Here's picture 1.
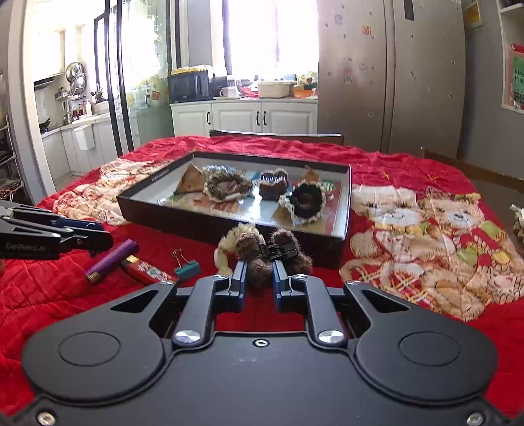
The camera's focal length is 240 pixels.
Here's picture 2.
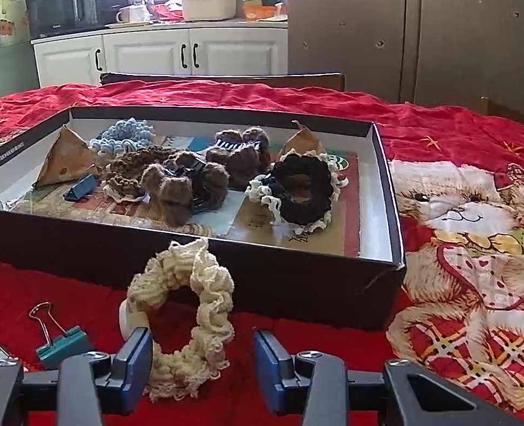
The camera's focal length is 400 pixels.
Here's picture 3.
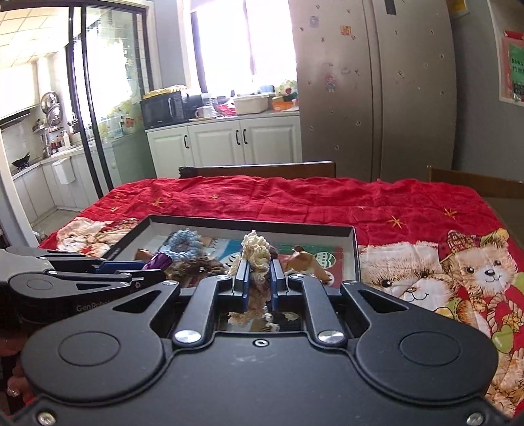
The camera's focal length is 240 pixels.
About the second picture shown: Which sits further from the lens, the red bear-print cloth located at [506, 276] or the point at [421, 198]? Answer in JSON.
{"estimate": "point at [421, 198]"}
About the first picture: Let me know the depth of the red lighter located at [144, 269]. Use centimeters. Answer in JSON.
{"estimate_cm": 23.7}
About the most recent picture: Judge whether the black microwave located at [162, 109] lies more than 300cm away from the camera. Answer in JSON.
{"estimate": false}
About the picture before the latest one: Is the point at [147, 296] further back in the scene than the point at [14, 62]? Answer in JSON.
{"estimate": false}
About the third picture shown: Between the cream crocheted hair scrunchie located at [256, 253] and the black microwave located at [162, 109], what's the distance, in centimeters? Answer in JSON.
{"estimate_cm": 205.6}
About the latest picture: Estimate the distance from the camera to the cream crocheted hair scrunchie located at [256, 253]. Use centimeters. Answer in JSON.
{"estimate_cm": 13.8}
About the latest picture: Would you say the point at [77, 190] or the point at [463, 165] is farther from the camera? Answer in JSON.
{"estimate": "point at [77, 190]"}
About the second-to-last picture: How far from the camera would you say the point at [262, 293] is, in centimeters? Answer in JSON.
{"estimate_cm": 19.4}
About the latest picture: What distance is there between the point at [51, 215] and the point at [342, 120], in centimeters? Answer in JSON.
{"estimate_cm": 374.5}
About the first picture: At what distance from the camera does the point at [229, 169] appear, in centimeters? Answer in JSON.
{"estimate_cm": 44.5}
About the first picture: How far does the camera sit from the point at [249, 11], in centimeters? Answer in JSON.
{"estimate_cm": 181.5}
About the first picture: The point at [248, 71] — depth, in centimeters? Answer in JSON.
{"estimate_cm": 212.7}
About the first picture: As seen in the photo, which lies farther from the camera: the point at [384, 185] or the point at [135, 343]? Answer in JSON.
{"estimate": "point at [384, 185]"}
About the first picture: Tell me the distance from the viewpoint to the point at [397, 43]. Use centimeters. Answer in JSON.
{"estimate_cm": 96.5}
